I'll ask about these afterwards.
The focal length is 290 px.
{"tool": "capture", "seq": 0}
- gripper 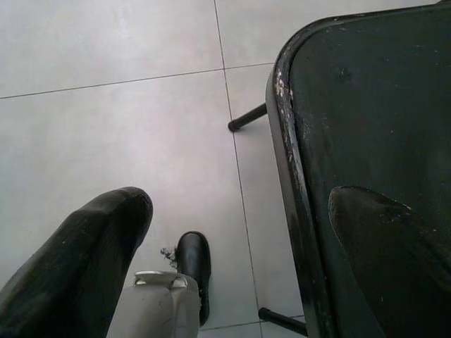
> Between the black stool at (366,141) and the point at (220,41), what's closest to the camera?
The black stool at (366,141)
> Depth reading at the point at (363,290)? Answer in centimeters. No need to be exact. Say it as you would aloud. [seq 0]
Eight centimetres
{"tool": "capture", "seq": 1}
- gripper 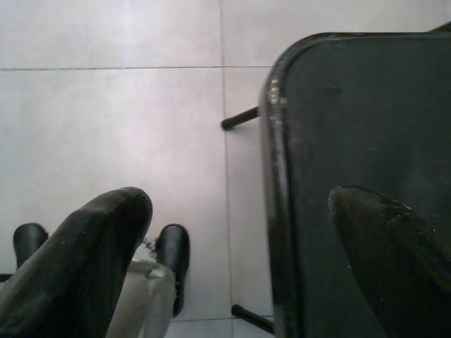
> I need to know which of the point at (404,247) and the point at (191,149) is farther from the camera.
The point at (191,149)
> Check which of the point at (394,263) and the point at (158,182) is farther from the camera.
The point at (158,182)
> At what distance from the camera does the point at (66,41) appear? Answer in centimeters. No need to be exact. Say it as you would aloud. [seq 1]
Sixty-four centimetres
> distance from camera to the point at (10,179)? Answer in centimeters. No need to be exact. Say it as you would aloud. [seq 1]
Sixty-two centimetres
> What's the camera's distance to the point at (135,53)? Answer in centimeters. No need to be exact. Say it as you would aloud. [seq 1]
Sixty-four centimetres
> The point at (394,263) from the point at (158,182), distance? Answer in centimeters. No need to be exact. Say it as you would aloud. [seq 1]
Sixty centimetres
